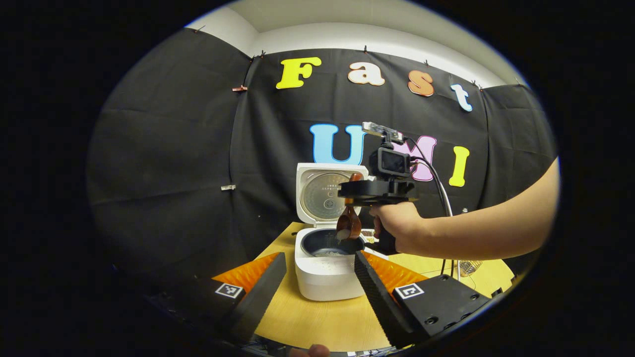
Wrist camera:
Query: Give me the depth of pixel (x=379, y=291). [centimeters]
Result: That's 7.1 cm.
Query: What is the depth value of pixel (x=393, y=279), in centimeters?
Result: It's 8.1 cm away.
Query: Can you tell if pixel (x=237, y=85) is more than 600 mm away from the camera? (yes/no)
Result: Yes.
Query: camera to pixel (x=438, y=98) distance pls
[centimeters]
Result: Roughly 68.8 cm from the viewpoint.
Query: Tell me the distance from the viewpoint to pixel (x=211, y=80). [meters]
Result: Estimated at 0.574 m.
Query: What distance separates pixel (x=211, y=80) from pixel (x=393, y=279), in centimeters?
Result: That's roughly 111.5 cm.
